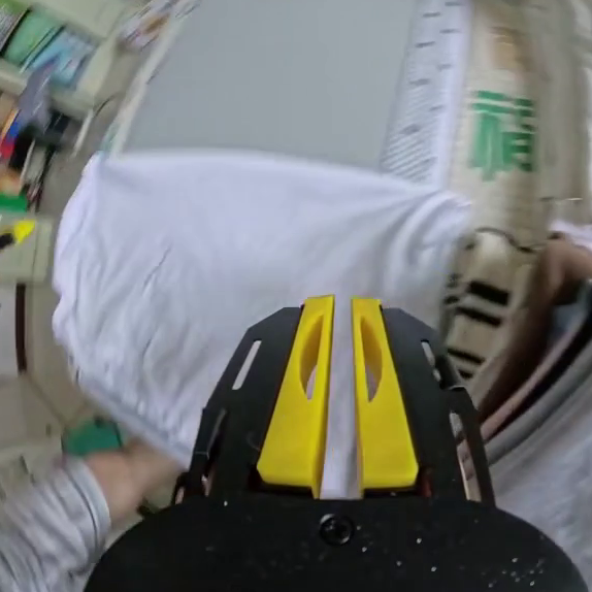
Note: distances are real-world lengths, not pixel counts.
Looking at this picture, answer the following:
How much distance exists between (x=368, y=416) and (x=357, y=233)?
21.6 cm

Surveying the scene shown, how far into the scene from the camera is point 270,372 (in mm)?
85

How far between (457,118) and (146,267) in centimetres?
41.6

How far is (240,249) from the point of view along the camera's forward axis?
0.312 metres

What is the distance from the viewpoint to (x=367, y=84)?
0.856 ft

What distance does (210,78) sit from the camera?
0.353 metres

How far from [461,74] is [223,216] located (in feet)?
1.010

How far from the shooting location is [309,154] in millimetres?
283

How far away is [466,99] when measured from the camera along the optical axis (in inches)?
8.89

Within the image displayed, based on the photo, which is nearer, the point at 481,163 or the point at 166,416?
the point at 481,163

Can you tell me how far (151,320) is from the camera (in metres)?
0.373

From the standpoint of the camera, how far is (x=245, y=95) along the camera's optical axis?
32.3 cm

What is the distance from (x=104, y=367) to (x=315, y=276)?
1.309ft

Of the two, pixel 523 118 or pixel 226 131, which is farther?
pixel 226 131

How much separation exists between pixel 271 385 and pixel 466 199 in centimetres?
24.7

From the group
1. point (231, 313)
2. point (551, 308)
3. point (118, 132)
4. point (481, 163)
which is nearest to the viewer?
point (551, 308)

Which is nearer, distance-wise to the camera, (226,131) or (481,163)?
(481,163)

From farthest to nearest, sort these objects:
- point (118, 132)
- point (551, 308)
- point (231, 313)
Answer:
point (118, 132) > point (231, 313) > point (551, 308)

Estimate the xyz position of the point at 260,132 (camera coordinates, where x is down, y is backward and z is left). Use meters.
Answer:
(-0.188, -0.310, 0.046)

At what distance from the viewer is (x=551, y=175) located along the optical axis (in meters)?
0.180

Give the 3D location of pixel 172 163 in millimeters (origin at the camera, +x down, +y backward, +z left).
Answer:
(-182, -369, 175)

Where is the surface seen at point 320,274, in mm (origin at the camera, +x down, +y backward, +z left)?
(-20, -276, -23)

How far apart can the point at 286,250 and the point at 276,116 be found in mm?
162
